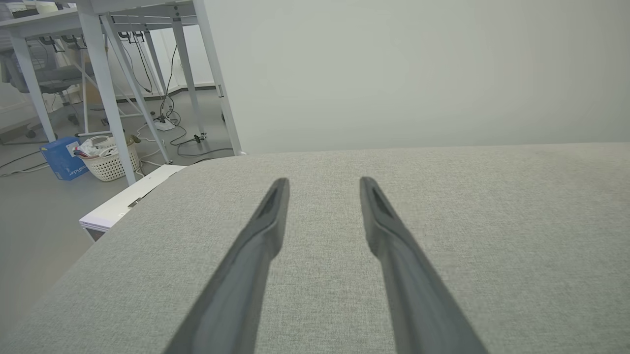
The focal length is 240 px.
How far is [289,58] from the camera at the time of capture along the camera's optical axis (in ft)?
2.010

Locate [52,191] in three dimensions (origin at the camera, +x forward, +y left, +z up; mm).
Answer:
(1231, 1419, -123)

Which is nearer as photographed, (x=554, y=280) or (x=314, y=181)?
(x=554, y=280)

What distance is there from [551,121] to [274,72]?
2.435ft

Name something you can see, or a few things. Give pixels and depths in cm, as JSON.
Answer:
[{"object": "white basket", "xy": [106, 160], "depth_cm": 115.8}, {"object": "blue box", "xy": [61, 157], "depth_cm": 122.7}]

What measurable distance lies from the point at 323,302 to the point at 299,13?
0.596m

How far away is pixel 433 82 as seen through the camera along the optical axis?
596 millimetres

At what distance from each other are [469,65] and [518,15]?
0.430ft

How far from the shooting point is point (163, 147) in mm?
1296

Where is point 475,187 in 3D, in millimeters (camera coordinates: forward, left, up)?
(323, -220, -25)

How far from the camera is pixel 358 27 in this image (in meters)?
0.556

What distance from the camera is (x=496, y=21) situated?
1.675 feet

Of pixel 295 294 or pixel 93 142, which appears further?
pixel 93 142

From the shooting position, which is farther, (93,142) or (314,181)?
(93,142)

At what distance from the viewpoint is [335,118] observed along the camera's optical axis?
2.244 ft

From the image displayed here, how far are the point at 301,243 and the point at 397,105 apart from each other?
508mm

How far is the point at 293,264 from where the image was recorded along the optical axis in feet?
0.813

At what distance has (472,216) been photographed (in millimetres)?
277
